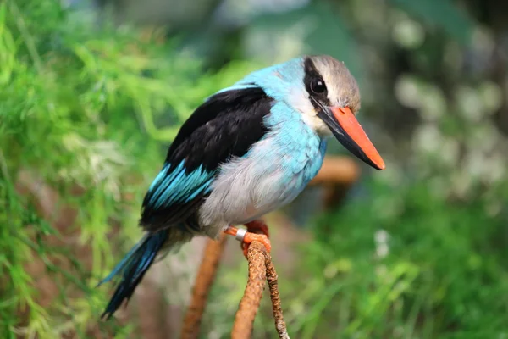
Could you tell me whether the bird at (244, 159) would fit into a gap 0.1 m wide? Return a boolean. true
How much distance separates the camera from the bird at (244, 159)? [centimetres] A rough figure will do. 44
